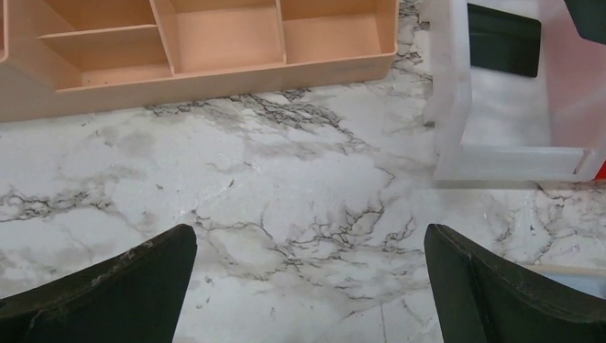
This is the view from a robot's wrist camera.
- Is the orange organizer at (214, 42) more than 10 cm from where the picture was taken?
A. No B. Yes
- B
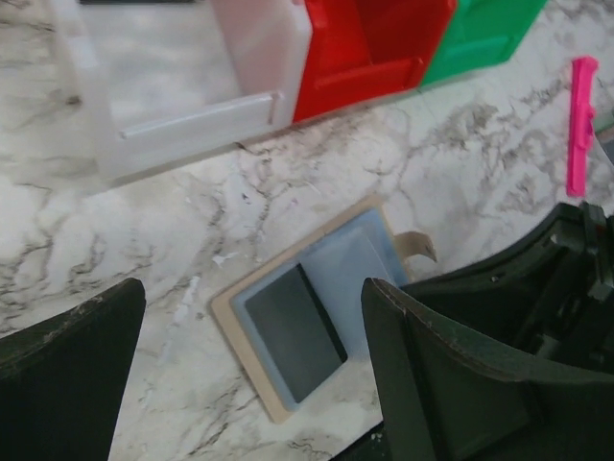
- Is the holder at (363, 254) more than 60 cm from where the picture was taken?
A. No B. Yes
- A
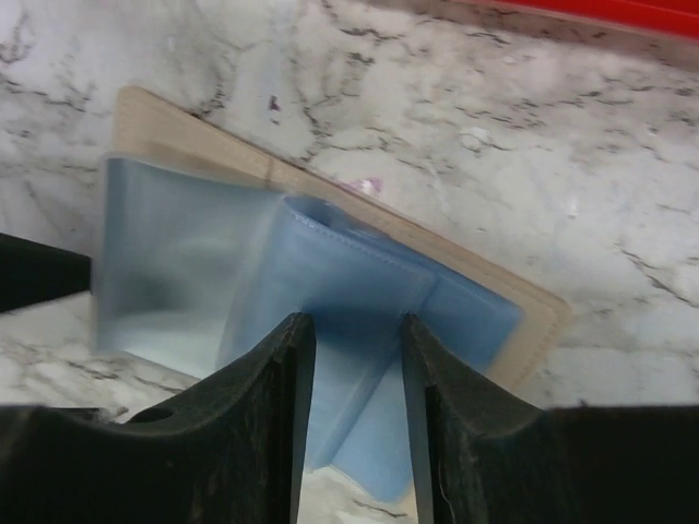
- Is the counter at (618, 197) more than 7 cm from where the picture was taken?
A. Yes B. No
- A
